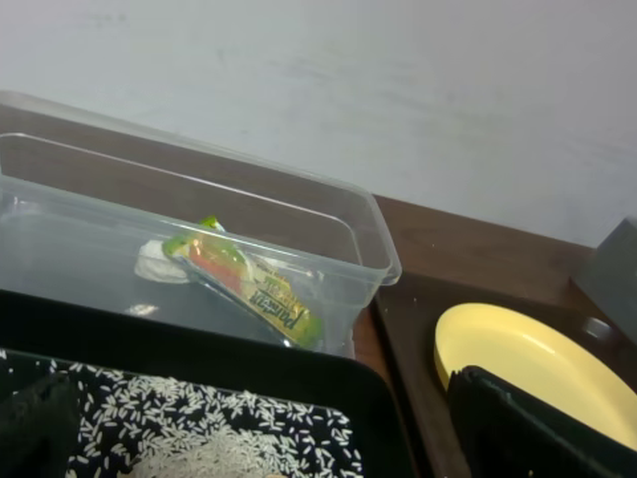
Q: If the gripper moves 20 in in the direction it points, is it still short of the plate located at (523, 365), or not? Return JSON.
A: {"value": false}
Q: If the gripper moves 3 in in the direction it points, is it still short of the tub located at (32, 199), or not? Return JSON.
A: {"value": true}
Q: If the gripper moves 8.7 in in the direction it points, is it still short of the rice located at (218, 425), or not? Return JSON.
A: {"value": false}
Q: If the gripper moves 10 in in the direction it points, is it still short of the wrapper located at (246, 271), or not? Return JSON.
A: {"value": false}
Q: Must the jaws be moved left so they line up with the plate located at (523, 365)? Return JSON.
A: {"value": false}
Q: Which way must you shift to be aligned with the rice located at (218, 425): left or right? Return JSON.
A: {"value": "left"}
